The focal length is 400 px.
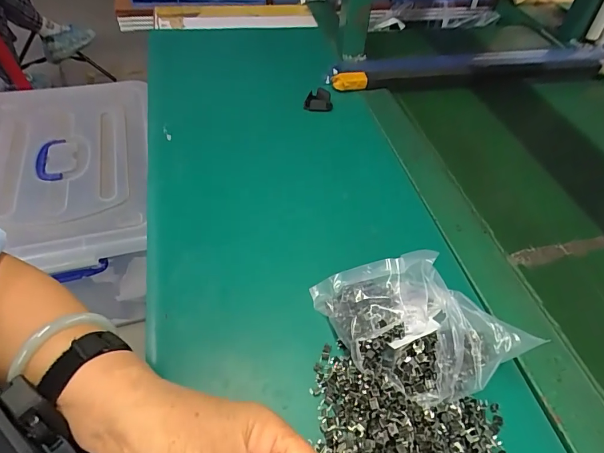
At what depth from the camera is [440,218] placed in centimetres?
44.2

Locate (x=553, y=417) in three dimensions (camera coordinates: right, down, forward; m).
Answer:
(0.196, 0.149, 0.308)

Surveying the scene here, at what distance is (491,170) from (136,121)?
1.00 metres

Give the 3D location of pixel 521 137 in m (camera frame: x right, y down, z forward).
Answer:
(0.443, -0.179, 0.797)

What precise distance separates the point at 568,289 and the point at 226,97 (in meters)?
0.80

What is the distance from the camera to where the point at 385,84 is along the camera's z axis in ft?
2.00

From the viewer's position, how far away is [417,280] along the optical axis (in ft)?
1.07

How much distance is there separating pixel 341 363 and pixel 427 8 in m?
0.86

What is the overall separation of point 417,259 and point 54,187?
36.33 inches

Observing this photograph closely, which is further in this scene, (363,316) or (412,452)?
(363,316)

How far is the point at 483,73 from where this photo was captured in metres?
0.65

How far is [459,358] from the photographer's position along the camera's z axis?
0.31 m

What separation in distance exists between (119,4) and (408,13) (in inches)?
23.25

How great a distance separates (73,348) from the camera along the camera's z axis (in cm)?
24.2

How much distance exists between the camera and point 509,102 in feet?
2.37

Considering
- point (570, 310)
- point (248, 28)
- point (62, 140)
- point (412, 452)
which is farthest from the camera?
point (62, 140)

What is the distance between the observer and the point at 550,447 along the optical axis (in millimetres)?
304

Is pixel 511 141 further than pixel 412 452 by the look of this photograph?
Yes

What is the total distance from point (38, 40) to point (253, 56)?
1.34 metres

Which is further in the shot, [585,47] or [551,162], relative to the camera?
[551,162]

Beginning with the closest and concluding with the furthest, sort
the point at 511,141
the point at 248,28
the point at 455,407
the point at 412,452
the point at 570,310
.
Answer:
the point at 412,452, the point at 455,407, the point at 570,310, the point at 248,28, the point at 511,141

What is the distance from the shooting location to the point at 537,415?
31.6 centimetres

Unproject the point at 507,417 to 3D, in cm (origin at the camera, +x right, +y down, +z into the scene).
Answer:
(16.1, 15.0, 31.0)
